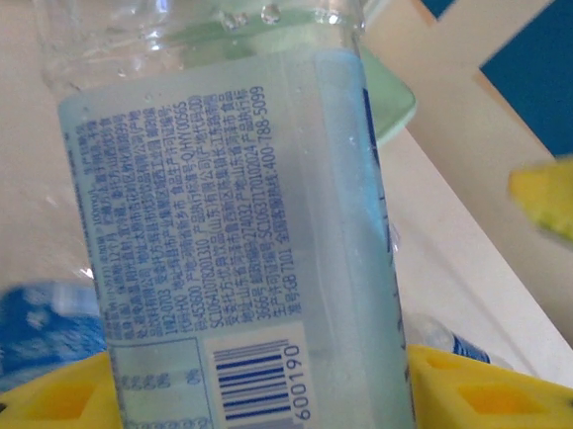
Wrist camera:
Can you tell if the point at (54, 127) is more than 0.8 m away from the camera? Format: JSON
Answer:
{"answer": false}
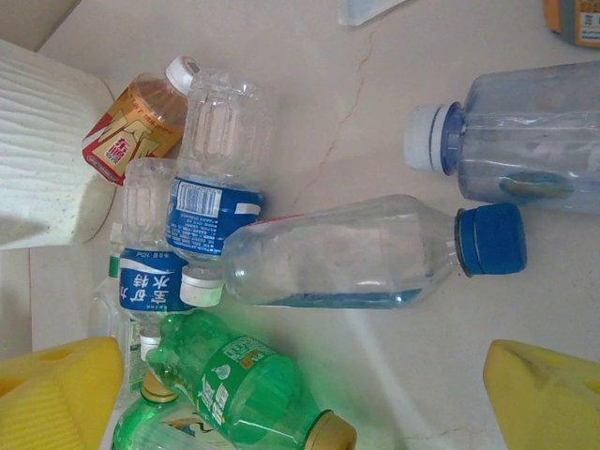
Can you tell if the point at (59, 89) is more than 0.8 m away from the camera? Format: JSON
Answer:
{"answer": false}
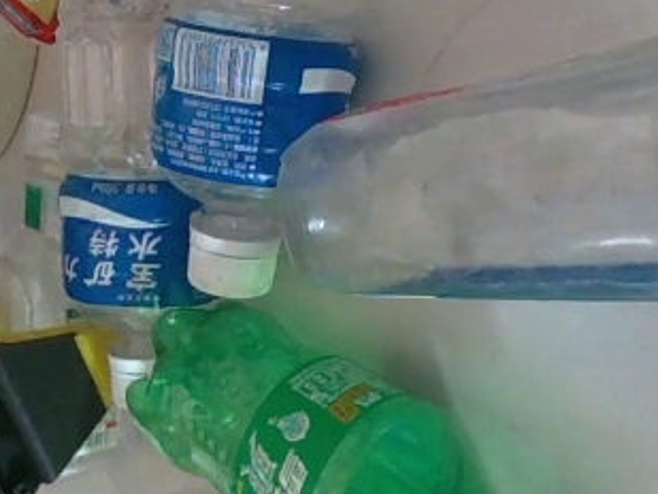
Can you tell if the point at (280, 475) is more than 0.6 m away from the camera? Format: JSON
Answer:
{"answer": false}
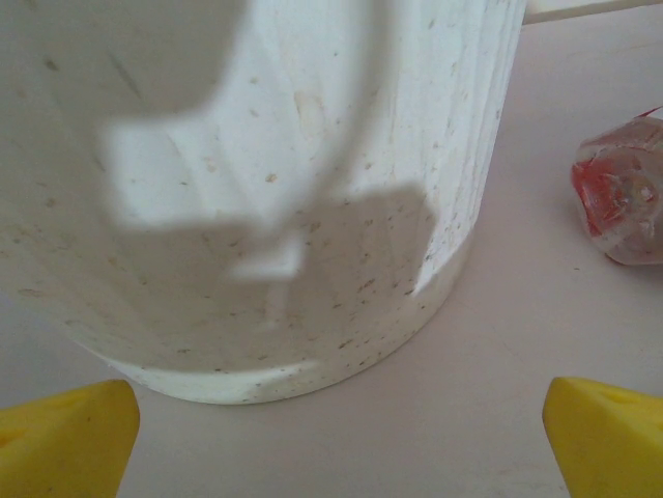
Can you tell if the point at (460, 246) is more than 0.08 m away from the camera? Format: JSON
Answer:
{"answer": true}
